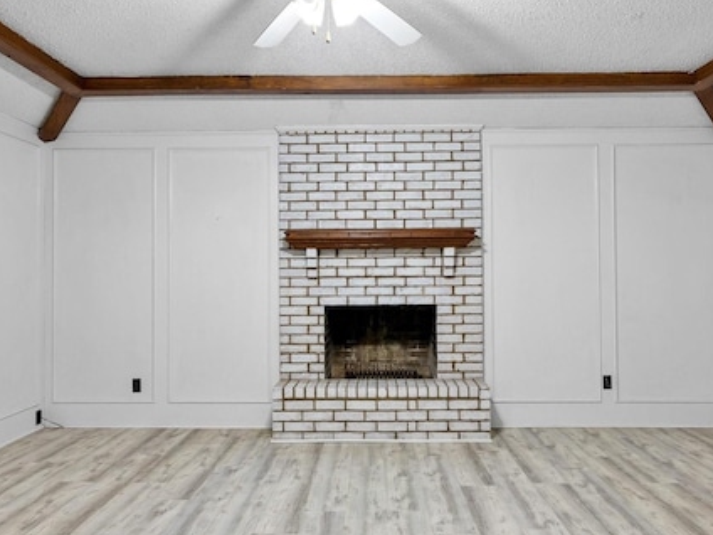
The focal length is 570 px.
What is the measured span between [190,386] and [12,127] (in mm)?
2242

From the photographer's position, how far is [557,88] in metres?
3.82

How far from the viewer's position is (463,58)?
3536 millimetres

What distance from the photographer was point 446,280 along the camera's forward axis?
4382mm

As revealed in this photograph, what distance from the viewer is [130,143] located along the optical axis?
442cm

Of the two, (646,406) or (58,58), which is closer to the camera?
(58,58)

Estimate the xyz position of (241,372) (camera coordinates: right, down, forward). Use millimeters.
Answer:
(-884, 810, 4381)

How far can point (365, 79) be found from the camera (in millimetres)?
3851

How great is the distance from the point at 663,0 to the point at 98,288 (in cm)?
414

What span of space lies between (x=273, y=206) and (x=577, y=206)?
92.3 inches

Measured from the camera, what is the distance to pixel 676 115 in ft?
13.7

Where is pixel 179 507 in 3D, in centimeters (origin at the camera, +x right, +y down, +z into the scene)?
(-87, 118, 280)

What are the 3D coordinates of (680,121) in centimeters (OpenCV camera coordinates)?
(243, -109, 423)

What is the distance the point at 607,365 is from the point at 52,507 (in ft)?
12.2

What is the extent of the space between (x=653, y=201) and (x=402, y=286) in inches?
79.3

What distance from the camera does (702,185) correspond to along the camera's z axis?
4.26 meters

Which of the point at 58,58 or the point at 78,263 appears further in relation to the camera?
the point at 78,263

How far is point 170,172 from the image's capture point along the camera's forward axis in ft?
14.5

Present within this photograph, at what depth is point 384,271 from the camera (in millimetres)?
4403

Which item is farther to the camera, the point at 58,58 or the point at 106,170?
the point at 106,170

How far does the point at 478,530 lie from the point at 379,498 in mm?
581
